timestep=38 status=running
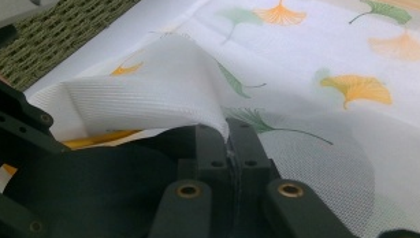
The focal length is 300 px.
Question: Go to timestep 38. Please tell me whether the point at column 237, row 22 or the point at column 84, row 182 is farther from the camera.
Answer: point at column 237, row 22

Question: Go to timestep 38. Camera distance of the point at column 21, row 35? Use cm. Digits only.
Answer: 28.7

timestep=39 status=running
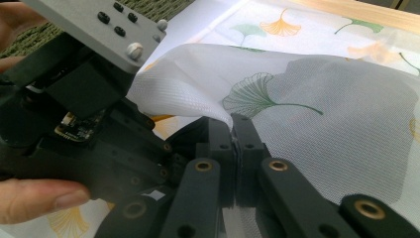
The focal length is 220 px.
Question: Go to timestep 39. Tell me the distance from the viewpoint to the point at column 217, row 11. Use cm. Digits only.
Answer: 34.5

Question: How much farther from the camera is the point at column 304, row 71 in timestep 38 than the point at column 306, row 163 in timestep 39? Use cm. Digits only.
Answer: 11.4

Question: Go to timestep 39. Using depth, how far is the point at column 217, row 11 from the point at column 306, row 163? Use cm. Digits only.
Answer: 28.5

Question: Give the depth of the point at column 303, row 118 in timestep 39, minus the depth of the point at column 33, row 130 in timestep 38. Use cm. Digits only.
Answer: 3.5

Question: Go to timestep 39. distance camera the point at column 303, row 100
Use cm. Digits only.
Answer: 18.7

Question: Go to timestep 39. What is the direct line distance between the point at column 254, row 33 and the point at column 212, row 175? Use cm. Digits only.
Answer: 27.7

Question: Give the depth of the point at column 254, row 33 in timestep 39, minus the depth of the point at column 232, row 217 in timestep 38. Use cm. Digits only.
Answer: 21.4

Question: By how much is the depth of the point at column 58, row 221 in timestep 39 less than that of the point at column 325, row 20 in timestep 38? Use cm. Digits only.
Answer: 9.6

